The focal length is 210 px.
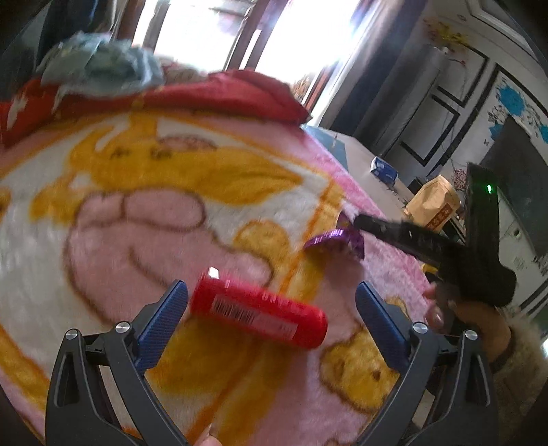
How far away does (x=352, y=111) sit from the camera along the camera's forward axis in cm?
169.6

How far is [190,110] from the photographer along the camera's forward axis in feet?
1.13

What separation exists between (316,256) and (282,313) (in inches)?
4.06

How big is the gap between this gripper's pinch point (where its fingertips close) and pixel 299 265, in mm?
77

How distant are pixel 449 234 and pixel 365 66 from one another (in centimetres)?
165.9

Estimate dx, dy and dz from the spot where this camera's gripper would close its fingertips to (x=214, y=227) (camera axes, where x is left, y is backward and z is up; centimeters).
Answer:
(5.4, -6.0, 3.3)

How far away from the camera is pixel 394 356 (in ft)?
0.20

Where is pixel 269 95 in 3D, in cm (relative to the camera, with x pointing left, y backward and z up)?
(1.1, -44.7, 31.8)

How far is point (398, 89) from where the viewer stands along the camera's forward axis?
1.56 metres

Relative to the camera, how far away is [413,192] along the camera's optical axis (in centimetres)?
166.4

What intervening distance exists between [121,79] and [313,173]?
0.42 metres

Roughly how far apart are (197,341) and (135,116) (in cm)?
35.3

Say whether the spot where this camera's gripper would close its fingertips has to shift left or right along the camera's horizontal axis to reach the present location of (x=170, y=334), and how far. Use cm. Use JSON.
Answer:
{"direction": "left", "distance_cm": 4.9}

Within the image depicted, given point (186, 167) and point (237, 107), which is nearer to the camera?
point (186, 167)

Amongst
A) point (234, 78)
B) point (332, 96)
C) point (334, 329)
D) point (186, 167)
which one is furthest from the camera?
point (332, 96)

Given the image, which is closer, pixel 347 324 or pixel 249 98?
pixel 347 324

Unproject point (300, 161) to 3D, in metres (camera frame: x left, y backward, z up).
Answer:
(-0.049, -0.362, 0.115)

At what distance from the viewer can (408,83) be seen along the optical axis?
4.783 feet

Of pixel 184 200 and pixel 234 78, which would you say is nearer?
pixel 184 200

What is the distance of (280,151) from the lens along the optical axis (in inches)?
14.00

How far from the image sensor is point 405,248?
148 millimetres

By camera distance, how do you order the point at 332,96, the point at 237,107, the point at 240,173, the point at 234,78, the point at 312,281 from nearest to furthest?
the point at 312,281, the point at 240,173, the point at 237,107, the point at 234,78, the point at 332,96

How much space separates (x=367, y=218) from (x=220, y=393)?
0.644ft

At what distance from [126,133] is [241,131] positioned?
0.663 ft

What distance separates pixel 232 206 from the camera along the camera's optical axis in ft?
0.72

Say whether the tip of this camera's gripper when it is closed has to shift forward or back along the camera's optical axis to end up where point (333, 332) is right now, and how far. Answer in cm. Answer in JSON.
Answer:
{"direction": "forward", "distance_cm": 3.4}

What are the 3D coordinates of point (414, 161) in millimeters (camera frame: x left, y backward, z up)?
(-1627, -1946, 742)
